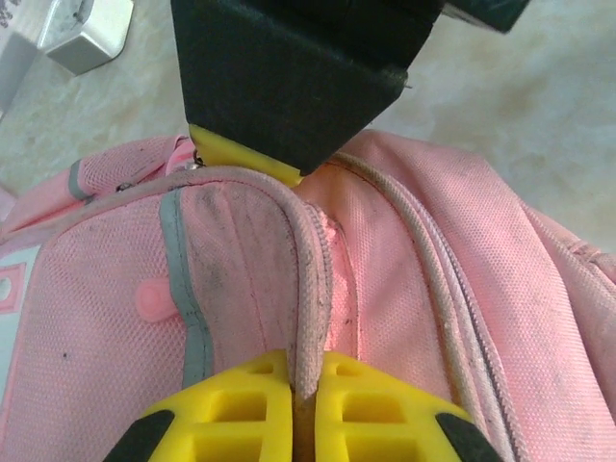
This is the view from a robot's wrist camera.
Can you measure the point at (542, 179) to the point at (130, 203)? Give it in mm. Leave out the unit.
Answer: 197
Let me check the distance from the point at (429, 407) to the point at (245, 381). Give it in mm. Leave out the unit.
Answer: 35
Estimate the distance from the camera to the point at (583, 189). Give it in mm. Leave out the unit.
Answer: 186
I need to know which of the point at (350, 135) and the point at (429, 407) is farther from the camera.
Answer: point at (350, 135)
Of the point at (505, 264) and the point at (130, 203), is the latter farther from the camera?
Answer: Yes.
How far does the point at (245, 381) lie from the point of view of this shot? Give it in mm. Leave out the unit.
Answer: 75
